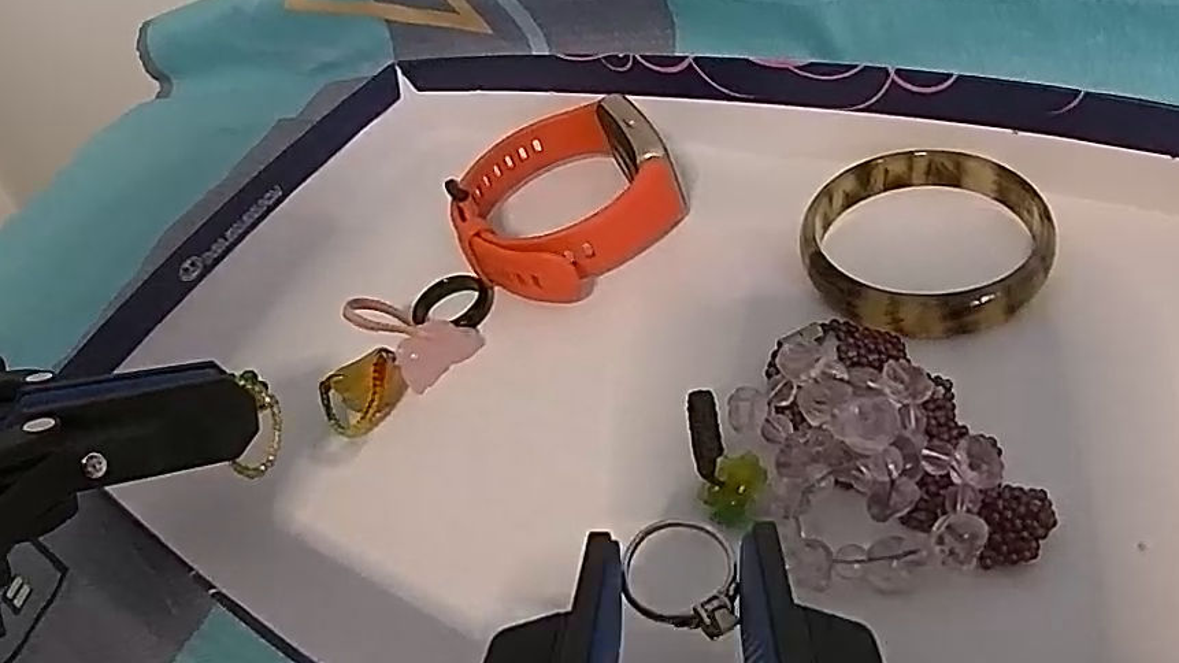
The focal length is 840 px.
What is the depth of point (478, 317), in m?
0.215
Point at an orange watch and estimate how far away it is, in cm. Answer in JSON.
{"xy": [549, 265], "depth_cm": 20.1}
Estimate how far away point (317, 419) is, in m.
0.205
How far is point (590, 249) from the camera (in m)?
0.207
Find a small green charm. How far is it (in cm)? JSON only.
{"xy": [733, 488], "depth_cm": 15.0}
